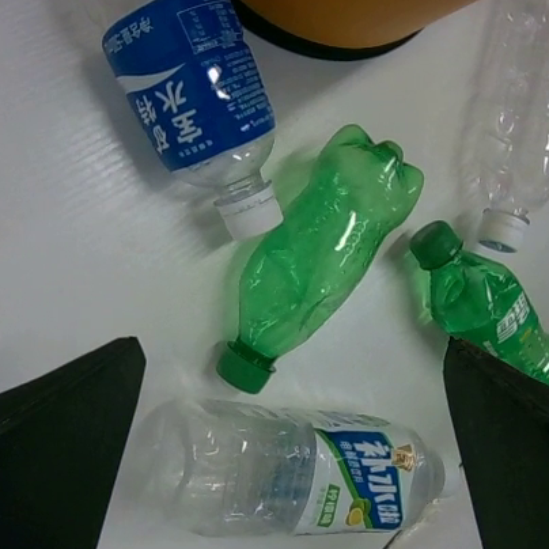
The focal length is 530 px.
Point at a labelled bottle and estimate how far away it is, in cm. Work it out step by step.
Position in the image: (178, 55)
Endpoints: (134, 110), (253, 60)
Size in the image = sqrt((253 - 134)^2 + (110 - 60)^2) = 129 px
True size ≈ 6.1 cm
Depth = focal length * true size / size in the image = 530 * 6.1 / 129 = 25.1 cm
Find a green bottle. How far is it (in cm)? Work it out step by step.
Position in the image: (363, 190)
Endpoints: (230, 383), (392, 142)
Size in the image = sqrt((392 - 230)^2 + (383 - 142)^2) = 290 px
True size ≈ 16.0 cm
Depth = focal length * true size / size in the image = 530 * 16.0 / 290 = 29.2 cm
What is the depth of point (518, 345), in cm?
35.8
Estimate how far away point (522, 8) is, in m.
0.402
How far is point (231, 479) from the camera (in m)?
0.268
